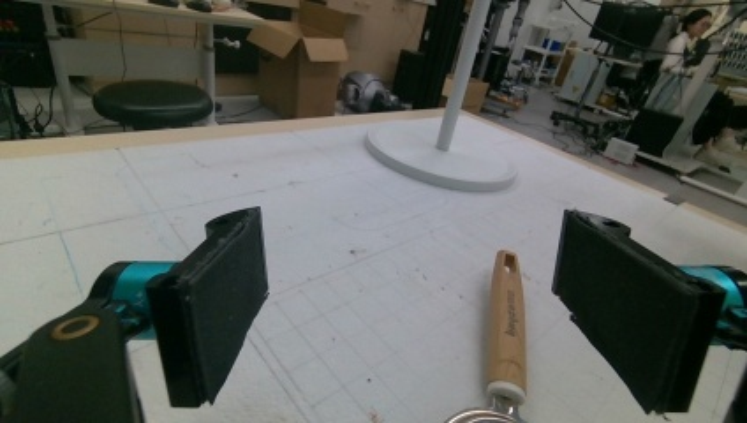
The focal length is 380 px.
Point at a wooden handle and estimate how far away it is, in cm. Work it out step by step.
Location: (506, 348)
Edges: (490, 327), (524, 327)
Size in pixels = 524 - 490 = 34 px
Physical size ≈ 2.0 cm
Distance = focal length · physical size / size in pixels = 380 · 2.0 / 34 = 22.4 cm
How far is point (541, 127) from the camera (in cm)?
341.4
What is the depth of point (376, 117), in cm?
63.7
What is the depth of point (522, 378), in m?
0.209
